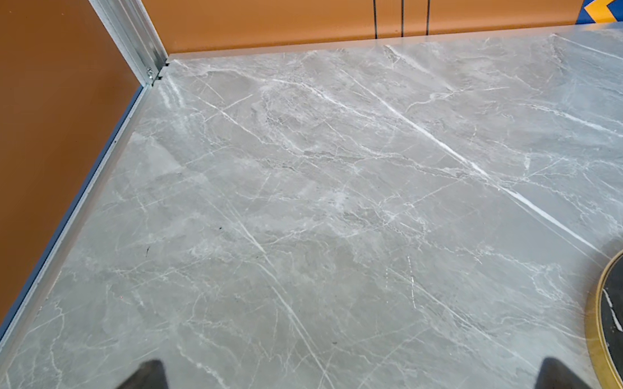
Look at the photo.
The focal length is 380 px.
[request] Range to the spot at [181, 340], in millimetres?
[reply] Around 312 mm
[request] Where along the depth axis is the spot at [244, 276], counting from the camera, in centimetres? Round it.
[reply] Around 33 cm
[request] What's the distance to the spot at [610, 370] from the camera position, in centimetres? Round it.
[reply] Around 22 cm
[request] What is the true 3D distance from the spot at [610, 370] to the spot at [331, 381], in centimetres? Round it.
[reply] Around 18 cm
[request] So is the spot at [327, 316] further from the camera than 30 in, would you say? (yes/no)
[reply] No
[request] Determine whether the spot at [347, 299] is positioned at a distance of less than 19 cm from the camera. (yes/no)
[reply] No
